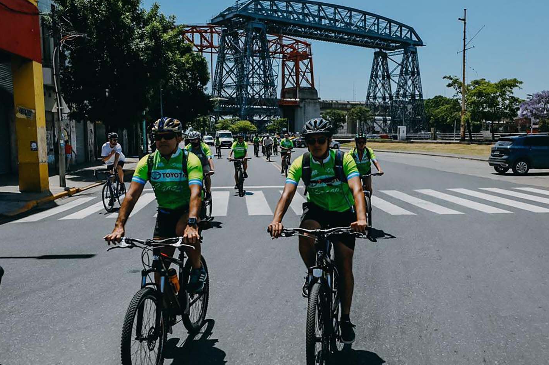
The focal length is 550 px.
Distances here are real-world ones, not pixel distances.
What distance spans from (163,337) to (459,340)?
259 centimetres

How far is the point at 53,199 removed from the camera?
1747 centimetres

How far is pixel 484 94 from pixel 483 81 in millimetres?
1878

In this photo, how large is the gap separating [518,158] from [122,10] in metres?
20.4

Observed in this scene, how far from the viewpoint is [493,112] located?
6313cm

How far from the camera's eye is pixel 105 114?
2965cm

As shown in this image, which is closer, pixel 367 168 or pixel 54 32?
pixel 367 168

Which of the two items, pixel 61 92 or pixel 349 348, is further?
pixel 61 92

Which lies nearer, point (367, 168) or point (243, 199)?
point (367, 168)

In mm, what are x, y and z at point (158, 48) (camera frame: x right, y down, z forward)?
(-6051, -6955, 29450)

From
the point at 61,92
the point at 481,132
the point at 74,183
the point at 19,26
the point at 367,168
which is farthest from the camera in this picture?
the point at 481,132

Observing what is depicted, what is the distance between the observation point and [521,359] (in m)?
4.38

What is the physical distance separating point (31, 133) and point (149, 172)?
15325 mm

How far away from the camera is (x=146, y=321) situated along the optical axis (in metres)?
4.03

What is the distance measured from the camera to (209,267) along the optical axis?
774 cm

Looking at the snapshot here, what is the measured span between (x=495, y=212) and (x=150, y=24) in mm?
22184

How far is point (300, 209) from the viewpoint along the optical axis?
1376 cm

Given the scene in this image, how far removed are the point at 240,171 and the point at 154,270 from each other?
12.8 meters

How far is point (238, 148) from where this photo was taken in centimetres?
1755

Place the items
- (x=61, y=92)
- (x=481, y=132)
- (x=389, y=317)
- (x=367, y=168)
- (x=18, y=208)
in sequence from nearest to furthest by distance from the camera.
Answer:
(x=389, y=317) < (x=367, y=168) < (x=18, y=208) < (x=61, y=92) < (x=481, y=132)

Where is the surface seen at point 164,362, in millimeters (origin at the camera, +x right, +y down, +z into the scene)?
(-899, 1482, 4509)

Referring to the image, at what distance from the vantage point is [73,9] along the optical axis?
2859 centimetres

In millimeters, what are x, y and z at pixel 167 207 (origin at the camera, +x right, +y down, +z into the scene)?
(-960, 225, 5008)
